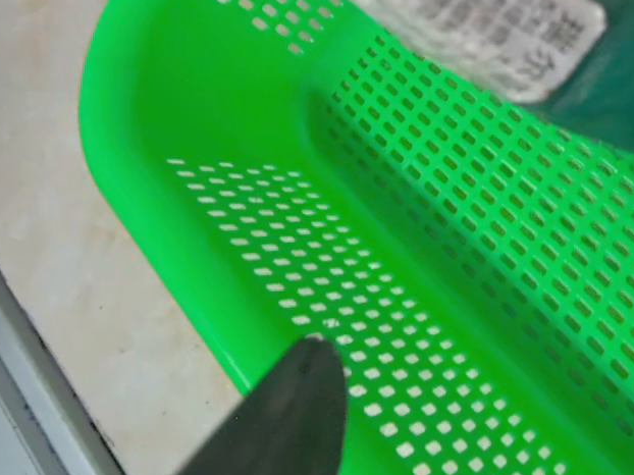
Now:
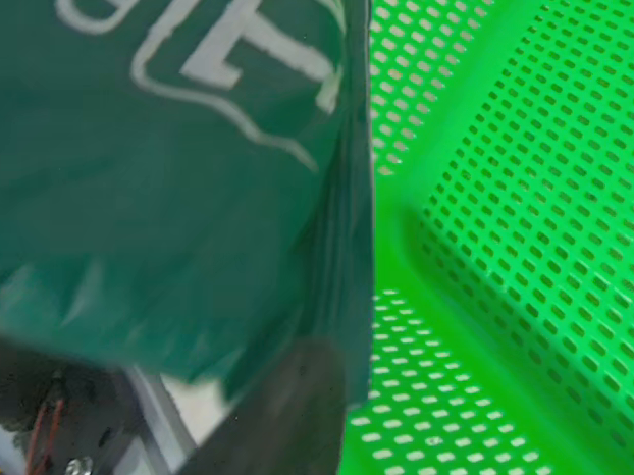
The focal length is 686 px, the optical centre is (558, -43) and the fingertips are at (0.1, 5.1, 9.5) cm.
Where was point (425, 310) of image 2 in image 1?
[333, 196]
